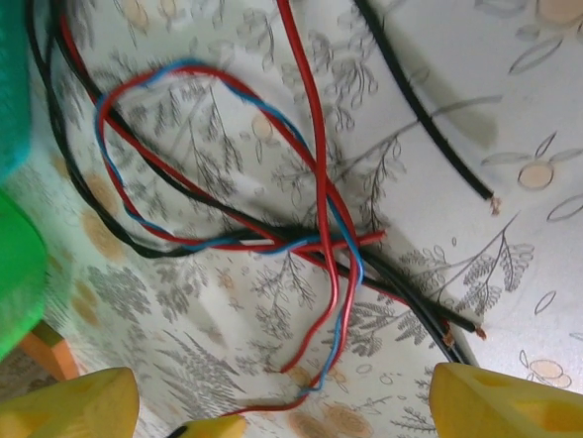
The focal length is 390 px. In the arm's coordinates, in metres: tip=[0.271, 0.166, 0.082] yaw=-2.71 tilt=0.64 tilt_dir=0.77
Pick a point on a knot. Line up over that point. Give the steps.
Knot: at (322, 236)
Going straight down, the gripper lands at: (393, 239)
Error right in the picture: about -0.022 m
Error up in the picture: about 0.002 m
Picture right, in the arm's axes = (cos(yaw), sin(yaw)) = (cos(-2.71), sin(-2.71)) = (-0.908, -0.418)
Picture up, in the arm's axes = (-sin(yaw), cos(yaw)) = (0.418, -0.908)
Move = error right * picture right + error up * picture up = -0.022 * (-0.908, -0.418) + 0.002 * (0.418, -0.908) = (0.021, 0.007) m
New position = tip + move = (0.271, 0.166) + (0.021, 0.007) = (0.292, 0.173) m
Length of the move = sqrt(0.021^2 + 0.007^2) = 0.022 m
Lined up before moving (within 0.02 m)? 0.022 >= 0.02, so no
